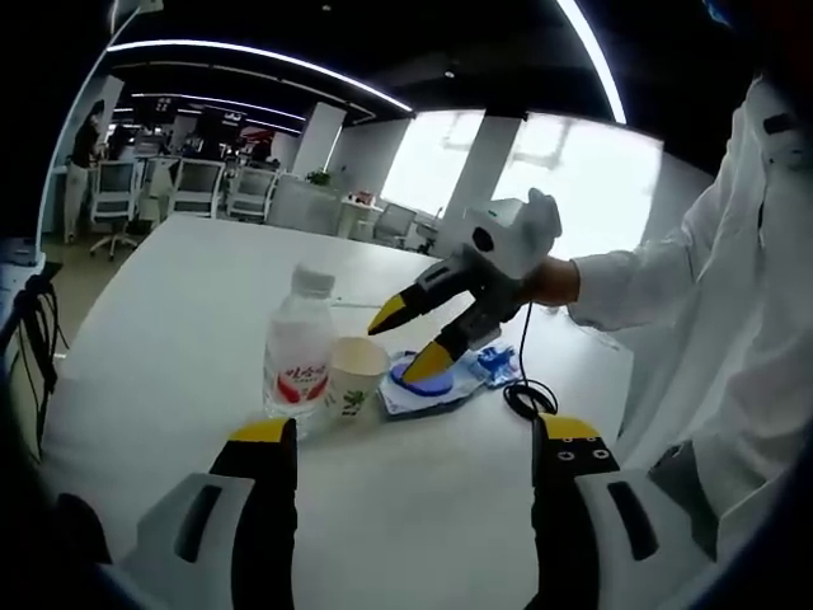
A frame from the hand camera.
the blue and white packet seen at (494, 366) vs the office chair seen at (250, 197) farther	The office chair.
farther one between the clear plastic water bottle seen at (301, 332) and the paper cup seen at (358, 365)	The paper cup.
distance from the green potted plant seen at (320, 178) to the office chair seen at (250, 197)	1250 mm.
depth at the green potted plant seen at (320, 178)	3350 mm.
